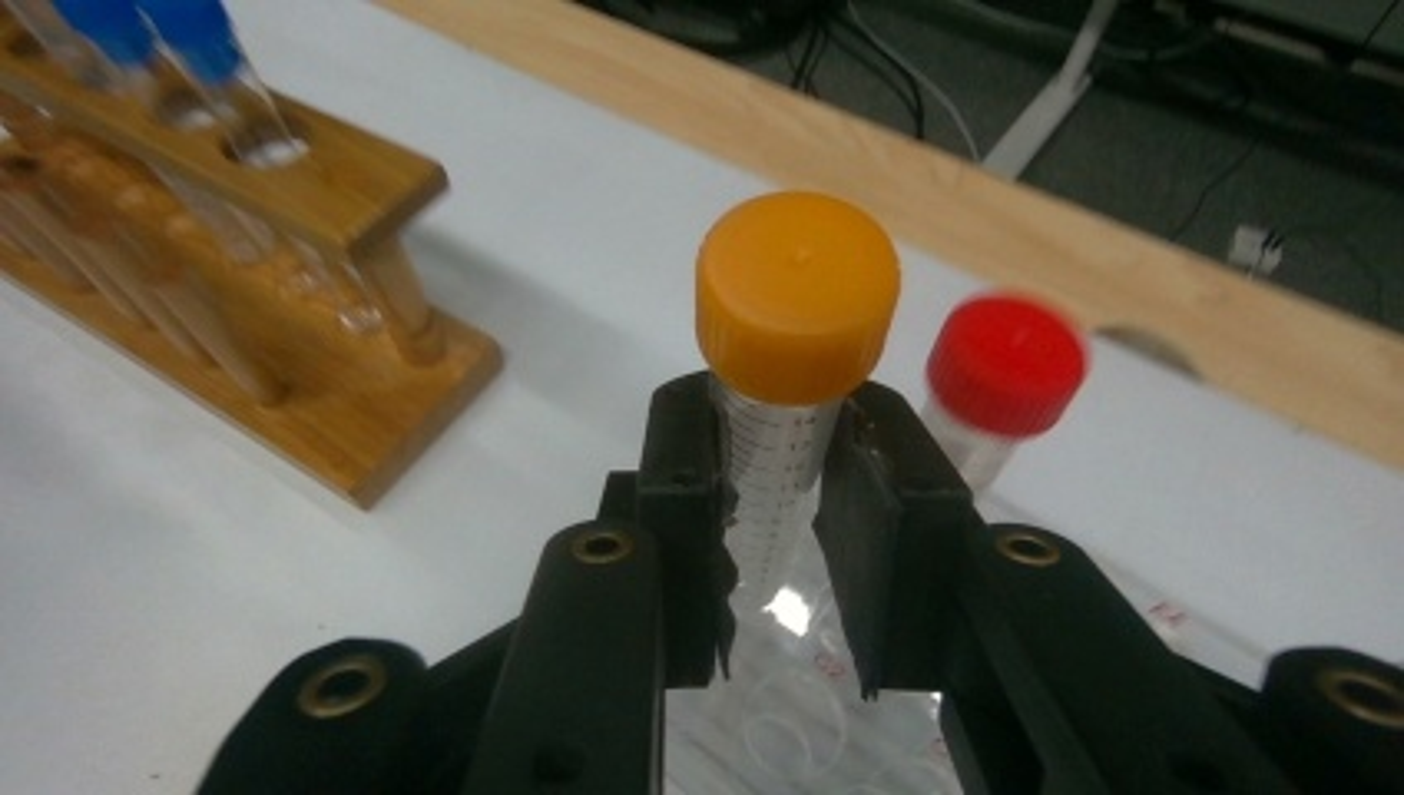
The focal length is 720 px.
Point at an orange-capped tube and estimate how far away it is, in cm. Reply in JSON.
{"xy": [796, 260], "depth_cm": 5.9}
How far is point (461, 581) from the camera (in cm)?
20.9
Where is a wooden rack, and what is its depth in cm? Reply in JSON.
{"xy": [342, 395], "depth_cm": 22.7}
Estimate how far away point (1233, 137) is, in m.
1.421
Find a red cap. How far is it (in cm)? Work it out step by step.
Location: (1008, 366)
Edges: (940, 332), (1070, 398)
Size in pixels = sqrt((1070 - 940)^2 + (398 - 332)^2) = 146 px
True size ≈ 2.0 cm
Depth = focal length * true size / size in pixels = 720 * 2.0 / 146 = 9.9 cm
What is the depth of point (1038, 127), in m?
1.359
